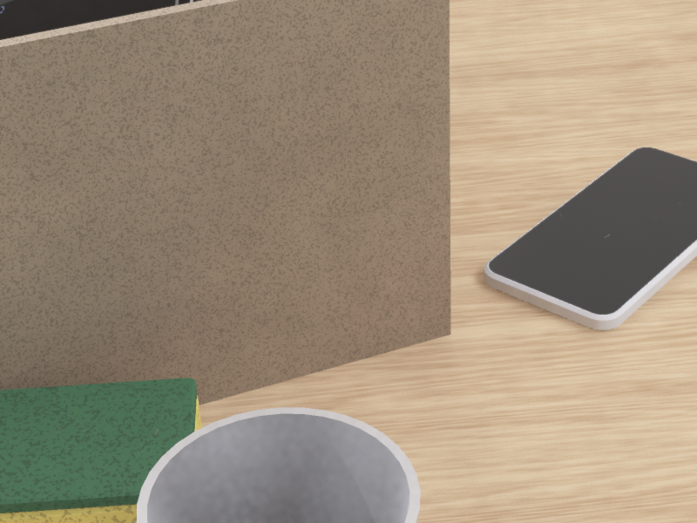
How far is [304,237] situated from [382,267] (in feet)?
0.131

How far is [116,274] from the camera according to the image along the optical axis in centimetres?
53.7

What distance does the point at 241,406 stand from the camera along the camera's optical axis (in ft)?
1.910

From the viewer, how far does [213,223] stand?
542mm

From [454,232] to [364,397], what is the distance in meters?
0.129

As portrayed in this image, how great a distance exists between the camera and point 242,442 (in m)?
0.442

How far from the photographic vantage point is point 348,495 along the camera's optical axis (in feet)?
1.464

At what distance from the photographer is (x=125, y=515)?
48.8 centimetres

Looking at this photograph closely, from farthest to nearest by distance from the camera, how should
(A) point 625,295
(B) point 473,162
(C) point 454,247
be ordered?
(B) point 473,162 → (C) point 454,247 → (A) point 625,295

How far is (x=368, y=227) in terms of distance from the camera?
570mm

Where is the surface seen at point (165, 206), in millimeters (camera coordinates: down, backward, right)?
(-20, -530, -68)

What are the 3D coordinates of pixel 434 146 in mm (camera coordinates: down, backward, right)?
(-45, -562, 34)

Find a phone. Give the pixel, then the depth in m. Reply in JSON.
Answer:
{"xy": [606, 242], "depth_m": 0.655}

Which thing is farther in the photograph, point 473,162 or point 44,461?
point 473,162

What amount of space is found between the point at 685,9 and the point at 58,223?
0.500 m

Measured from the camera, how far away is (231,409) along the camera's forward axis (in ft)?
1.906

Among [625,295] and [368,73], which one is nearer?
[368,73]

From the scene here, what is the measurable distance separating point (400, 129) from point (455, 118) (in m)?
0.230
